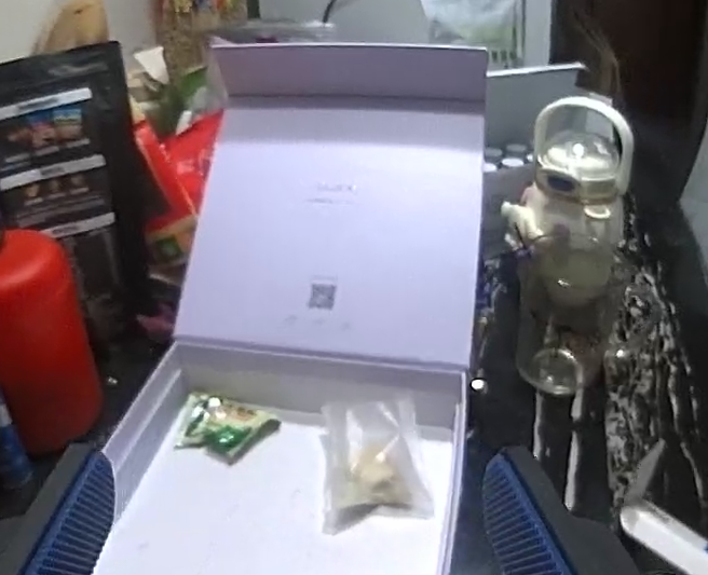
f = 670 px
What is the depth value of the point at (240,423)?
48.2 centimeters
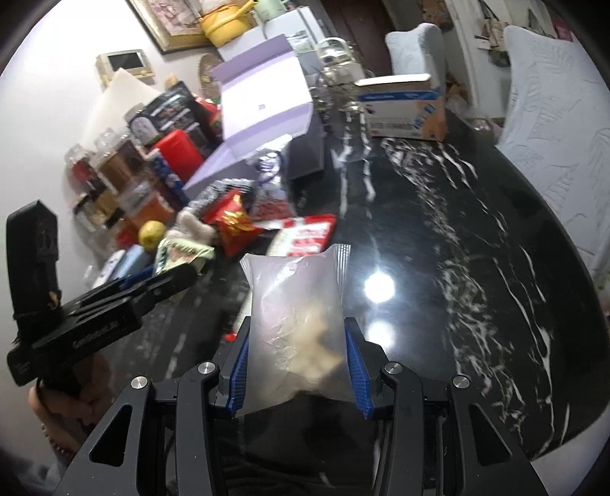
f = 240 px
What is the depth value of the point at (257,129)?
45.7 centimeters
